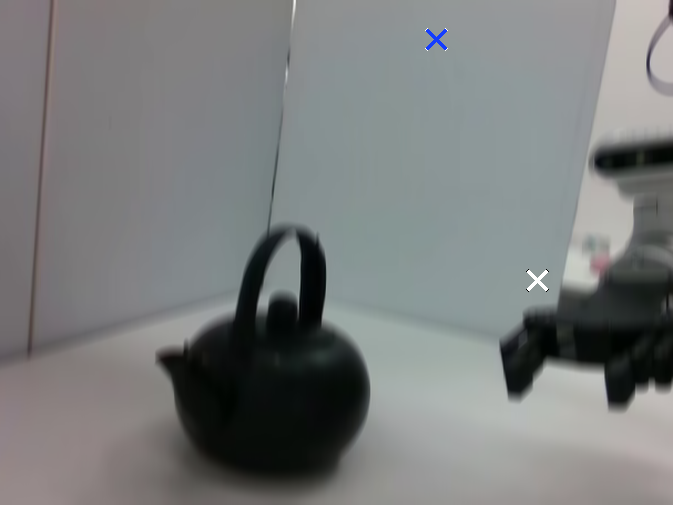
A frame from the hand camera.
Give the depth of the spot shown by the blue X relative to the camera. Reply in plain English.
The range from the camera to the spot shown by the blue X is 0.843 metres.
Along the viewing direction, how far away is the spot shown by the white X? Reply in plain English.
The spot shown by the white X lies at roughly 0.834 metres from the camera.
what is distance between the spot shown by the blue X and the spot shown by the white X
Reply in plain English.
The actual distance between the spot shown by the blue X and the spot shown by the white X is close to 0.323 metres.
